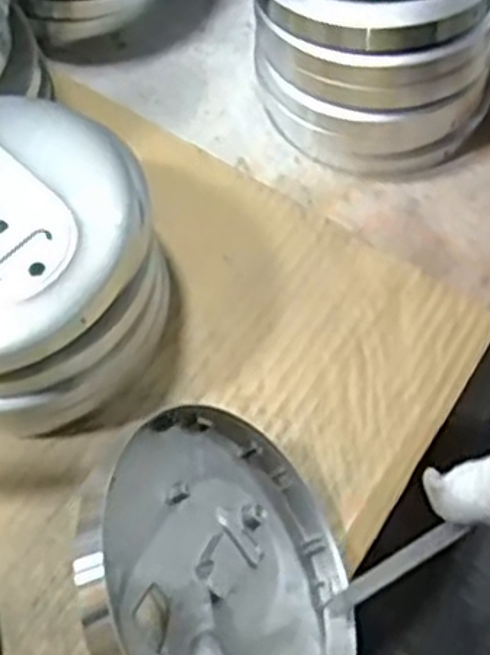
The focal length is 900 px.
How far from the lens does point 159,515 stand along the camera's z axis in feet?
1.21

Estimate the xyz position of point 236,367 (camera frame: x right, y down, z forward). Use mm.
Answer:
(-4, 19, 462)

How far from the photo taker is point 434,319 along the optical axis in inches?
18.54

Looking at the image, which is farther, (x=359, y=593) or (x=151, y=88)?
(x=151, y=88)

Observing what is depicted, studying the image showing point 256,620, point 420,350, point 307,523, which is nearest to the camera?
point 256,620

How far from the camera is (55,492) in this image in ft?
1.43

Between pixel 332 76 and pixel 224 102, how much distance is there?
9.7 cm

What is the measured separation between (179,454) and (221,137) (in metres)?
0.21

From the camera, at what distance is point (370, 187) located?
0.51m

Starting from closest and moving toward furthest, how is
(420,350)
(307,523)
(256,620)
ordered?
(256,620) → (307,523) → (420,350)

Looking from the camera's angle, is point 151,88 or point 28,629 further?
point 151,88

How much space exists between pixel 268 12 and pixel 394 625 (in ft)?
1.09

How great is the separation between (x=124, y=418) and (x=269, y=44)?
0.21 m

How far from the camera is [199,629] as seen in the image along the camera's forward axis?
1.137 feet

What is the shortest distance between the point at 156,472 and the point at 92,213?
0.11m

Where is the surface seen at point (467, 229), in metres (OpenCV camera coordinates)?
(0.123, -0.055, 0.495)

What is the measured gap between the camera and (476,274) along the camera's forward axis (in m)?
0.48

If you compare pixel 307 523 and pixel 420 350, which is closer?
pixel 307 523

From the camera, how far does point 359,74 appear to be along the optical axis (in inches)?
17.90

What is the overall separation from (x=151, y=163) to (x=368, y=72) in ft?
0.46

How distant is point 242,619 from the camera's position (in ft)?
1.23

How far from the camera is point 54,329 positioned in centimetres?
37.5

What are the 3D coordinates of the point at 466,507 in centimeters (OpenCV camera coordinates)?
(8.0, 6.4, 33.6)
